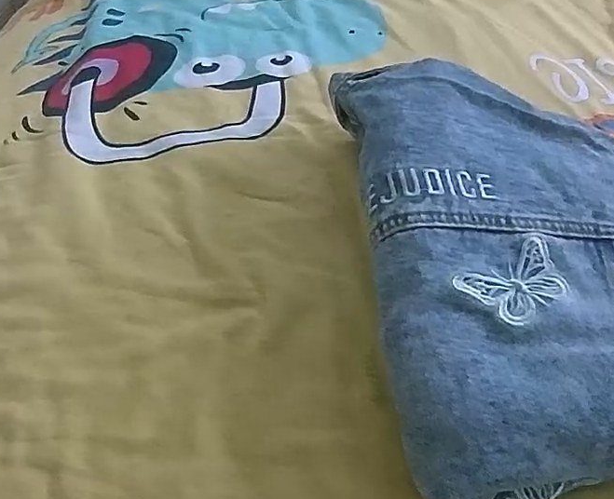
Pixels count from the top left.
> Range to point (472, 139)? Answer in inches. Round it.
Approximately 14 inches.
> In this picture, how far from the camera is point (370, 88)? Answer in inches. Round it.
Approximately 16 inches.
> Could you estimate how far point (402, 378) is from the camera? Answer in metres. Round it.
Approximately 0.26 metres.
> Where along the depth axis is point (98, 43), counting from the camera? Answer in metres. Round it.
Approximately 0.77 metres.
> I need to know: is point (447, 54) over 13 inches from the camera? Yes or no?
Yes.
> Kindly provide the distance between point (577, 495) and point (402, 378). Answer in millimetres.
Approximately 120 millimetres.
